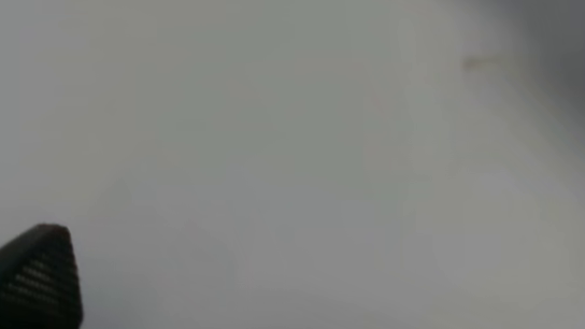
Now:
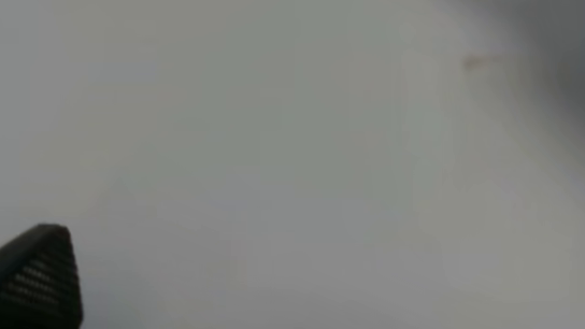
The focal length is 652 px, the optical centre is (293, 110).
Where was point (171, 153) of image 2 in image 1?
[171, 154]
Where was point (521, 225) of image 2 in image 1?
[520, 225]
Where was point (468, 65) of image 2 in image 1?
[467, 65]
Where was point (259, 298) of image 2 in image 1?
[259, 299]
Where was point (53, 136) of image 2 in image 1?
[53, 137]
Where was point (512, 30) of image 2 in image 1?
[511, 30]
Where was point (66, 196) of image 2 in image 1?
[65, 197]
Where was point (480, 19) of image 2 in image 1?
[479, 20]
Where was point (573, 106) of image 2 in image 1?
[573, 107]
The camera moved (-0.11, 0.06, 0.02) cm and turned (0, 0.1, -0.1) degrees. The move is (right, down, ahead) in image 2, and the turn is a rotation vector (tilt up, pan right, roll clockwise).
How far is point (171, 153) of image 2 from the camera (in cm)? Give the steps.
Match in image 1: (171, 154)
Lens distortion: small
Corrected for the turn = (171, 154) rotated by (0, -0.1, 0.1) degrees = (170, 154)
Shift in x = 170 - 171 = -1 px, too small to triangulate
Estimated depth ≈ 38.4 cm
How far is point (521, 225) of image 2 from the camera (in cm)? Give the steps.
Match in image 1: (520, 225)
Lens distortion: small
Corrected for the turn = (520, 225) rotated by (0, -0.1, 0.1) degrees = (519, 225)
Shift in x = 519 - 521 = -2 px, too small to triangulate
Estimated depth ≈ 35.3 cm
